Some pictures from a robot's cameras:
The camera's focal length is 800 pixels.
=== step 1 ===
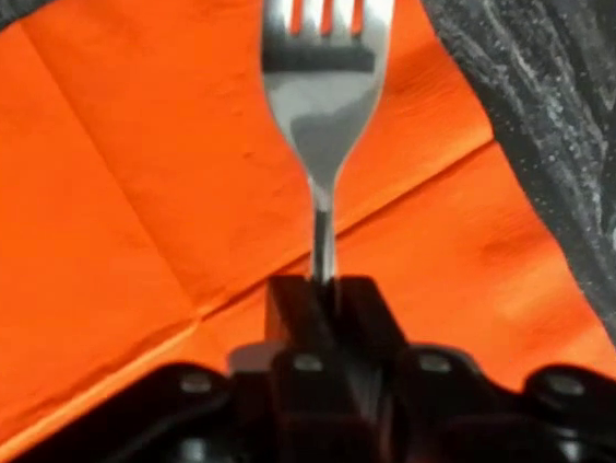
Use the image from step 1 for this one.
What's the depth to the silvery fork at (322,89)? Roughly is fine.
18 centimetres.

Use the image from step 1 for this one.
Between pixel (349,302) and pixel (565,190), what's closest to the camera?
Pixel (349,302).

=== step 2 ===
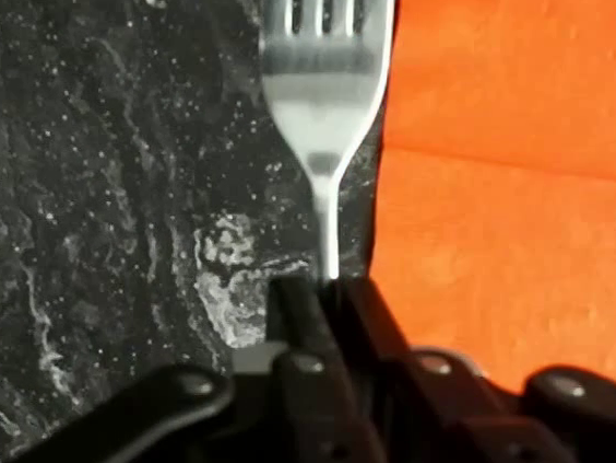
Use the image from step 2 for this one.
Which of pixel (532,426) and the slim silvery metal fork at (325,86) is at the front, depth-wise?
Pixel (532,426).

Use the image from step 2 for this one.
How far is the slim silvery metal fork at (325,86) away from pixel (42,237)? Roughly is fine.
11 centimetres.

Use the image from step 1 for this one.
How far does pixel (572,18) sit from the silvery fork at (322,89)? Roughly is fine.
17 centimetres.

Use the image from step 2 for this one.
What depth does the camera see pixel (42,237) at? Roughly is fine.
24 centimetres.

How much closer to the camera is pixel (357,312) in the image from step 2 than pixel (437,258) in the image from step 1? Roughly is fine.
14 centimetres.

